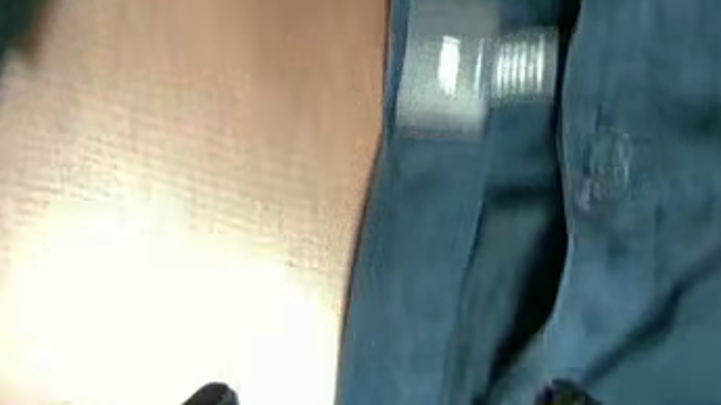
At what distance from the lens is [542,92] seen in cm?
21.7

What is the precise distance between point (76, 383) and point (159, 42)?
0.11 m

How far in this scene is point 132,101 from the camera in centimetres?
20.6

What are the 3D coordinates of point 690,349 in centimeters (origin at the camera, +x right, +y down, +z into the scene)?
(12.1, 5.4, 24.5)

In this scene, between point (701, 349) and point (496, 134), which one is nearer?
point (496, 134)

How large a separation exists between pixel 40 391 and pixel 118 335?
31 millimetres

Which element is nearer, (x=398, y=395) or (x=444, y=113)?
(x=444, y=113)

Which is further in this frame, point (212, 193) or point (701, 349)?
point (701, 349)

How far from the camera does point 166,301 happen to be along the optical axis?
0.22 metres

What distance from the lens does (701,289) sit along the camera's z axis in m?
0.24

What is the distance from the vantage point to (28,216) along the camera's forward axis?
8.23 inches

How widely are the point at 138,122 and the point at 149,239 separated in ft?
0.12

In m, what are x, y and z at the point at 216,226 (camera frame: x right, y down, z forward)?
(-0.046, 0.007, 0.219)

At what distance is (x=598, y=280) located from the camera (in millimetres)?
229

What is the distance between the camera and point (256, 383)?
0.772 ft

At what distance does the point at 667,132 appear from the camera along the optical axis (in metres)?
0.22

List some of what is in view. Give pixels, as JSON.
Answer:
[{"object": "clear plastic bottle", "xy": [448, 72]}]

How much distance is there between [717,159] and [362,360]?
0.457 feet
